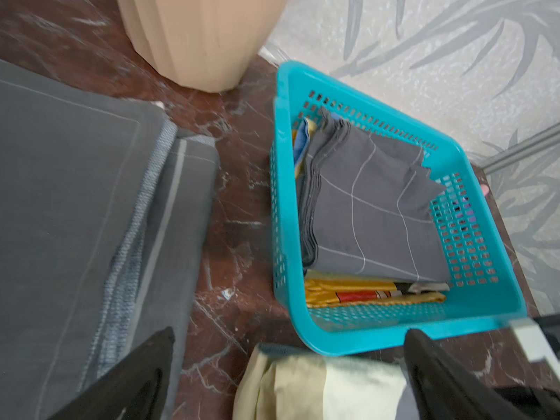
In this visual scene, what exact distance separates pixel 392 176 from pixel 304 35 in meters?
0.281

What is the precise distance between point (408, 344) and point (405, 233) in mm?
268

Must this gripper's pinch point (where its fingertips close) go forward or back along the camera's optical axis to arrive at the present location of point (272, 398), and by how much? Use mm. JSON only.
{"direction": "forward", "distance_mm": 96}

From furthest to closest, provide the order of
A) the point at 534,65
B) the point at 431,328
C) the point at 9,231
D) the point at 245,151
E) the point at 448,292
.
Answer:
1. the point at 534,65
2. the point at 448,292
3. the point at 245,151
4. the point at 431,328
5. the point at 9,231

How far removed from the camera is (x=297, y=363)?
0.653 ft

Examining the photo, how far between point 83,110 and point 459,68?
0.621 meters

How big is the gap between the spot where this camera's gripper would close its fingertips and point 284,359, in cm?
12.5

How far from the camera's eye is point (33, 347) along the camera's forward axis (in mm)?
156

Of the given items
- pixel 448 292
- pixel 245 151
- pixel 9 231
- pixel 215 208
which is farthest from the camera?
pixel 448 292

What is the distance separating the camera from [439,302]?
0.337 meters

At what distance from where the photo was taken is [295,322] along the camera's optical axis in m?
0.156

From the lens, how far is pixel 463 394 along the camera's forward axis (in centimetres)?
6.2

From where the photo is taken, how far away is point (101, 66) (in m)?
0.264

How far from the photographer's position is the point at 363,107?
11.41 inches

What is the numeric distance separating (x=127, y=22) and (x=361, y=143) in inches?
11.29

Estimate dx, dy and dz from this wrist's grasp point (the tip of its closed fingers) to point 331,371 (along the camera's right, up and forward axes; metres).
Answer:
(0.042, -0.081, 0.107)

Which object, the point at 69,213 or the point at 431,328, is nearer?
the point at 69,213

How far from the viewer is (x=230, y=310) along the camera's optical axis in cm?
23.5

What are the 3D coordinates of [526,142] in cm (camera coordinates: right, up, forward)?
(68.6, 17.5, 63.0)

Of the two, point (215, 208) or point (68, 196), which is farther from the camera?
point (215, 208)

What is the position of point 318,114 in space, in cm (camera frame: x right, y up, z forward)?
(4.7, 10.8, 28.4)

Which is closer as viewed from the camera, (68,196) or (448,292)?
(68,196)

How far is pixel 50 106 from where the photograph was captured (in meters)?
0.209

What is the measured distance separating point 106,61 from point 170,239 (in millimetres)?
210

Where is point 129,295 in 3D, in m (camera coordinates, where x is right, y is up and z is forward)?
(-0.121, -0.065, 0.194)

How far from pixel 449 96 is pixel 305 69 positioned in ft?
1.499

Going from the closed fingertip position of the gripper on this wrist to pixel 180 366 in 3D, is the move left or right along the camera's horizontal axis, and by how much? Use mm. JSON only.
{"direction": "left", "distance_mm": 83}
